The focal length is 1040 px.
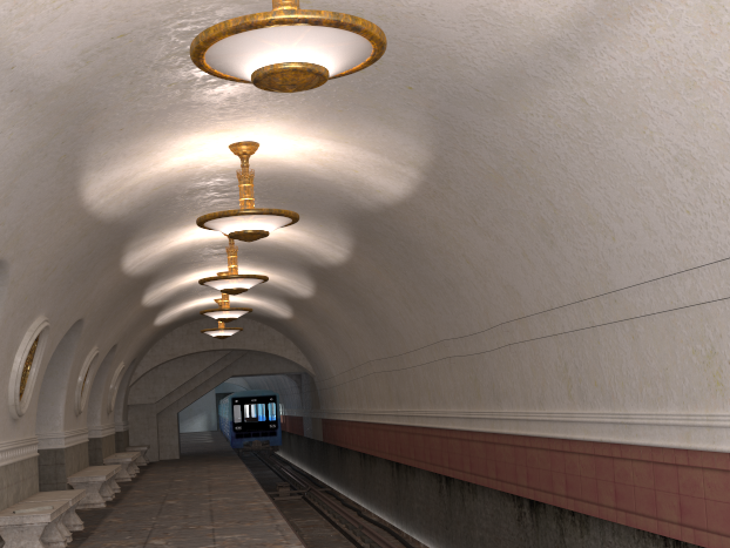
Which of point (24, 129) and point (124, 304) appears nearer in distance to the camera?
point (24, 129)

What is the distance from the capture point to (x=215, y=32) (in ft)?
16.5

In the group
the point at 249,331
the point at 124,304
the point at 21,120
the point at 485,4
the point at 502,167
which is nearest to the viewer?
the point at 485,4

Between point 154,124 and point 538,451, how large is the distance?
5.09 m

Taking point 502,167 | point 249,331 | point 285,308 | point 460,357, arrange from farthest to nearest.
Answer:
1. point 249,331
2. point 285,308
3. point 460,357
4. point 502,167

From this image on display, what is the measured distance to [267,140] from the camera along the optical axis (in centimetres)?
1011

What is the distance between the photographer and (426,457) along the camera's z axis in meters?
16.1

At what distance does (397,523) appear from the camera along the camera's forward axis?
19.3 meters

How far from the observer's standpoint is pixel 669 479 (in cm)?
774

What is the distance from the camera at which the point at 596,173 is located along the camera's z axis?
7.37 meters

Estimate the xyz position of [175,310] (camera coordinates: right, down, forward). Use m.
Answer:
(-4.41, 0.85, 24.07)

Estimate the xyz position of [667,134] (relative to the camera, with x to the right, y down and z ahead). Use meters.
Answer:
(1.79, -0.82, 6.30)

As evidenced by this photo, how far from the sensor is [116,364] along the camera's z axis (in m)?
22.8

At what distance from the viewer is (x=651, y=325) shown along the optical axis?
7747 mm

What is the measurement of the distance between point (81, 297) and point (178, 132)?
5103mm

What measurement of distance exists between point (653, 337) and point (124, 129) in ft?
14.7

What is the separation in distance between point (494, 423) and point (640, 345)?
4.40 meters

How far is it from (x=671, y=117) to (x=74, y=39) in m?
3.55

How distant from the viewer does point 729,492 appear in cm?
687

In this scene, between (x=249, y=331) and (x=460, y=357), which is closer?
(x=460, y=357)

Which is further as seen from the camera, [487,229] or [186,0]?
[487,229]

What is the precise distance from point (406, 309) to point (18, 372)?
574cm

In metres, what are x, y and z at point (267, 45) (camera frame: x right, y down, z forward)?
(-0.48, -1.10, 5.08)
